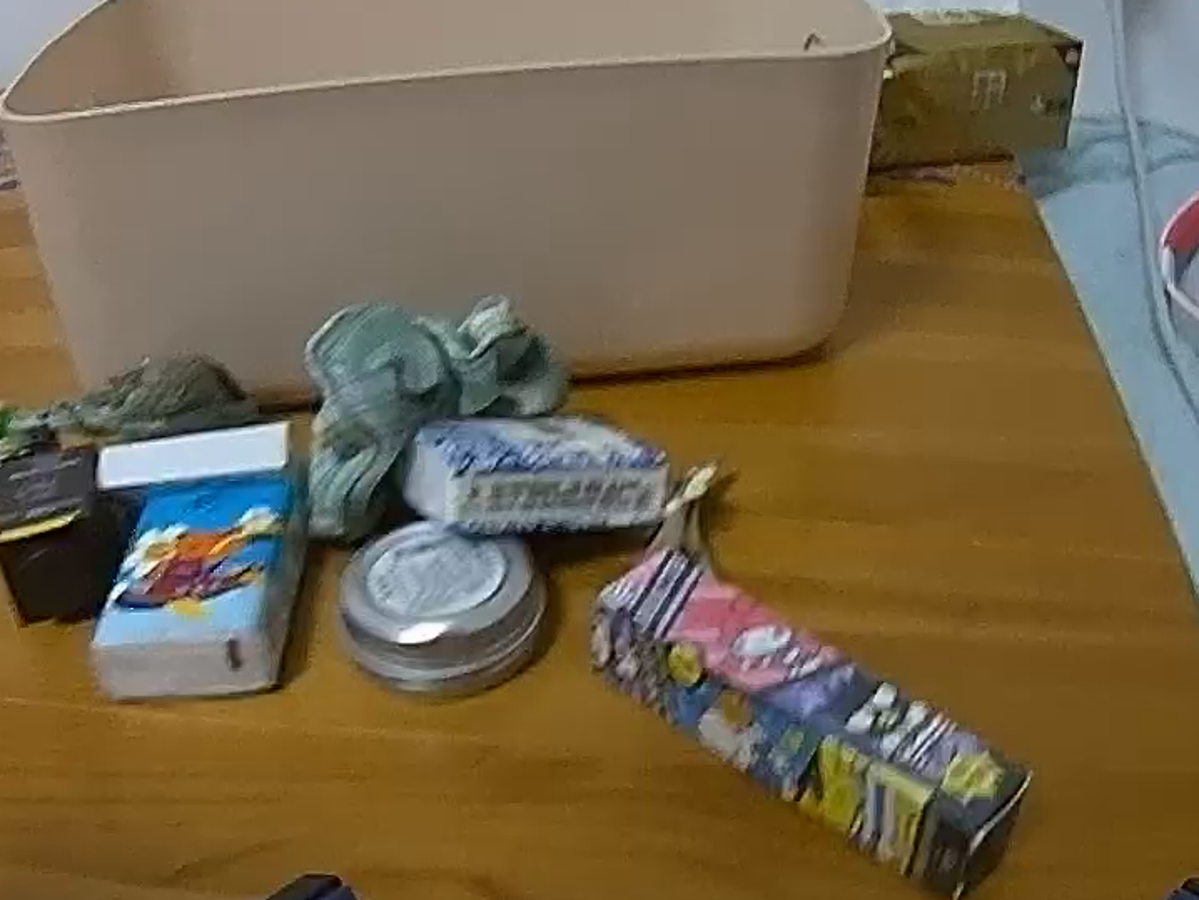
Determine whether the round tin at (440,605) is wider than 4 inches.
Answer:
No
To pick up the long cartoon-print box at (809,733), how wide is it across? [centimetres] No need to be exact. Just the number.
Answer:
3
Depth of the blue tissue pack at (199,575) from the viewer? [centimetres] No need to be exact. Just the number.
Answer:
30
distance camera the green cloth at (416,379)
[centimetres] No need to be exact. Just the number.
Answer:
32
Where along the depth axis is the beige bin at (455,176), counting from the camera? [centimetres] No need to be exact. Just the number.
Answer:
34
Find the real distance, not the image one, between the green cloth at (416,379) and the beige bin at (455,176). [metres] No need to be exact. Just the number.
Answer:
0.07
